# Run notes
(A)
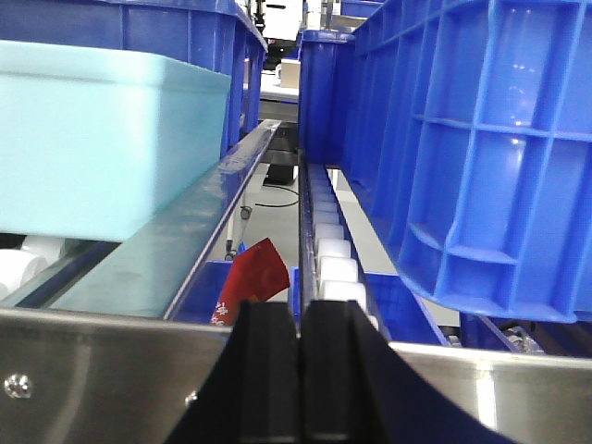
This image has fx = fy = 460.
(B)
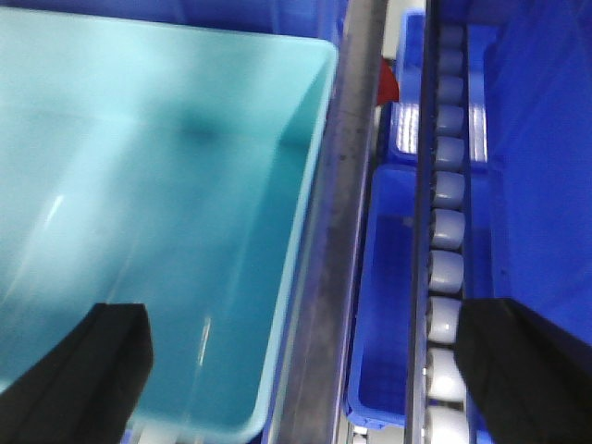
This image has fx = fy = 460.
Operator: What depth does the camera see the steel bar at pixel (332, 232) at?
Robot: The camera sees the steel bar at pixel (332, 232) at a depth of 31.9 cm.
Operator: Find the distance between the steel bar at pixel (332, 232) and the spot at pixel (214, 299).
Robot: Measured point to point, the steel bar at pixel (332, 232) and the spot at pixel (214, 299) are 9.4 cm apart.
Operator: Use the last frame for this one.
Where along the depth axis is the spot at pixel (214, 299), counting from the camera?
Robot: The scene depth at the spot at pixel (214, 299) is 31.3 cm.
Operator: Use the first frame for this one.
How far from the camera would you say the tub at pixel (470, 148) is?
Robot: The estimated depth of the tub at pixel (470, 148) from the camera is 20.3 cm.
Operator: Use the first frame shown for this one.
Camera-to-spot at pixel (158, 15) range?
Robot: From where the picture was taken, the spot at pixel (158, 15) is about 45.2 cm away.
